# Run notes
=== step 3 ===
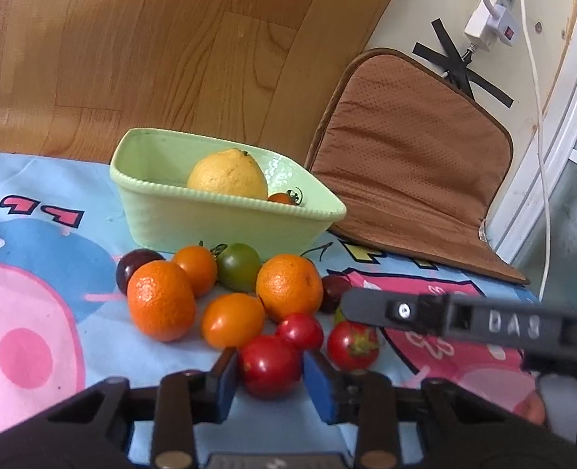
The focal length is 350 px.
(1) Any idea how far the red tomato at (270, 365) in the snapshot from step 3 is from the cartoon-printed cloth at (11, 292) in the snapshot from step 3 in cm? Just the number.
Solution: 14.4
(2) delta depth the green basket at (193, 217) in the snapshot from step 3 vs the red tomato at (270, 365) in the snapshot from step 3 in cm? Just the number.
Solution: 6.7
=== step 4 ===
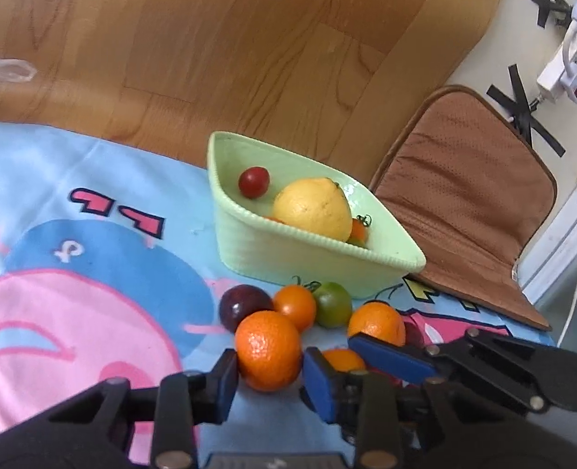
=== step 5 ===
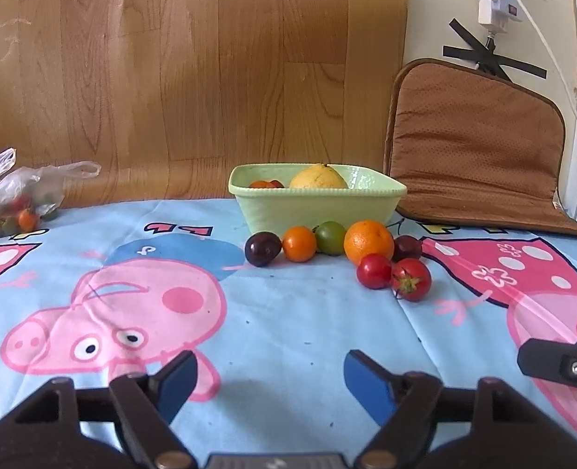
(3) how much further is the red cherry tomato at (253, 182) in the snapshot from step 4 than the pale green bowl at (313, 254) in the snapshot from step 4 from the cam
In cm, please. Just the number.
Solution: 10.1
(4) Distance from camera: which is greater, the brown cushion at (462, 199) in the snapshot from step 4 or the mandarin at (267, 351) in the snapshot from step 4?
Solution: brown cushion
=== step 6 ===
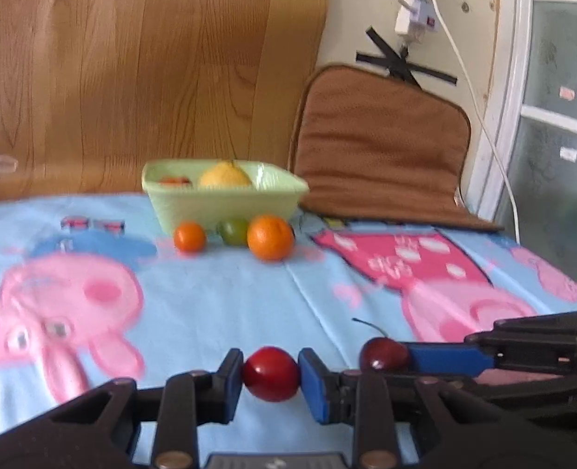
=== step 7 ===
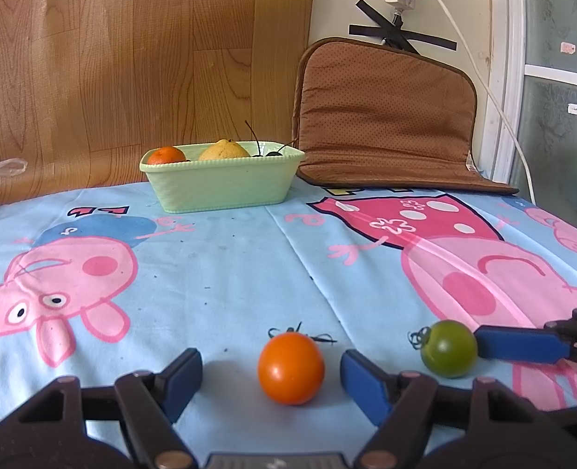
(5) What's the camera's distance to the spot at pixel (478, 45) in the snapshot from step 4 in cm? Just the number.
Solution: 35.4
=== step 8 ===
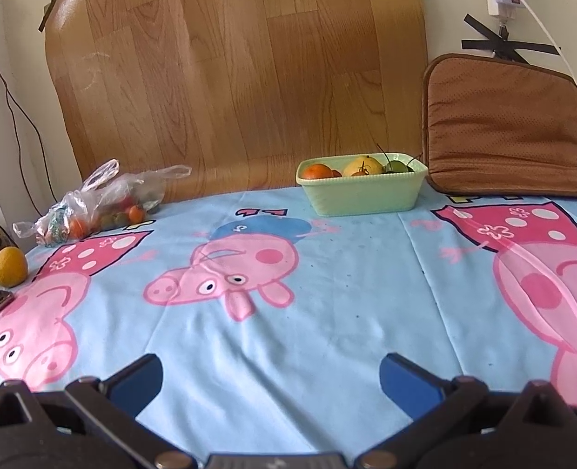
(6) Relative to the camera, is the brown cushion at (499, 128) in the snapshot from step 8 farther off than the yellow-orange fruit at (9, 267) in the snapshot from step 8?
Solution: Yes
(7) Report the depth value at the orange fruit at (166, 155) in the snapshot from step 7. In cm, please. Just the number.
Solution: 31.8
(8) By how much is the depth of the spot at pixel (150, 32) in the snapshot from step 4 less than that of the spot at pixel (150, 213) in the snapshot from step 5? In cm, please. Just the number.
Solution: 10.2
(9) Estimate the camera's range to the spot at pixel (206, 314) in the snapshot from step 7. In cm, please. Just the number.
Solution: 18.9
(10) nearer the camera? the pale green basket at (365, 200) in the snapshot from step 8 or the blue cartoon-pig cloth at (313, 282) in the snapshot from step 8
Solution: blue cartoon-pig cloth
